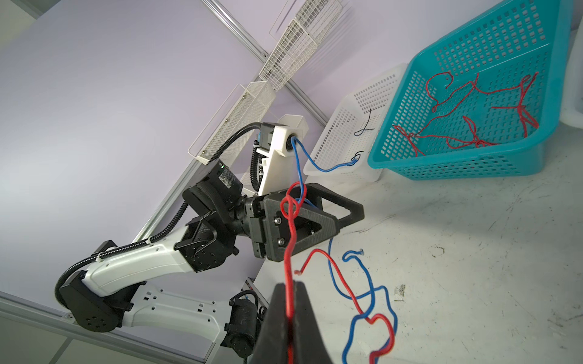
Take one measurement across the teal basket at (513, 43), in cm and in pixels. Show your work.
Real size ≈ 33.1 cm
Edges: (459, 178), (478, 16)
Apparent size = √((478 − 459)² + (178 − 16)²) = 163 px
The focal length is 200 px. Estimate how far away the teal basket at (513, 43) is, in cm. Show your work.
Depth = focal length × real size ÷ apparent size = 200 × 33.1 ÷ 163 = 40.6 cm
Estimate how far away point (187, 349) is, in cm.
68.7
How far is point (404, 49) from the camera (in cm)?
56.9
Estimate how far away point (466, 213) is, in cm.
34.3
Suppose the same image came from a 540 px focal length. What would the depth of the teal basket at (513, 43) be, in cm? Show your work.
Depth = focal length × real size ÷ apparent size = 540 × 33.1 ÷ 163 = 109.7 cm
